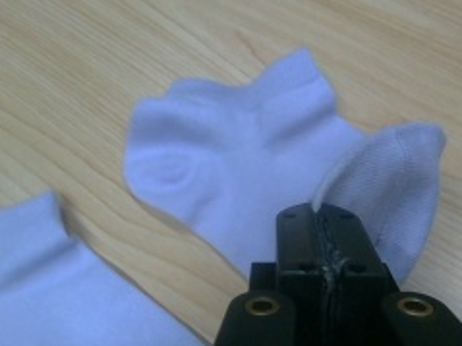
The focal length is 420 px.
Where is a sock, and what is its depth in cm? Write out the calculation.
Location: (234, 151)
Endpoints: (178, 219), (303, 51)
Apparent size = √((303 - 178)² + (219 - 51)²) = 209 px
Physical size ≈ 9.9 cm
Distance from the camera = focal length × physical size / apparent size = 420 × 9.9 / 209 = 19.9 cm
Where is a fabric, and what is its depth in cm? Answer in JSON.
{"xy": [12, 314], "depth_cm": 16.3}
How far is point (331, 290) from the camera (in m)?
0.08
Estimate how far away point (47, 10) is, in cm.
22.7
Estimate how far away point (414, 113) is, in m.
0.19
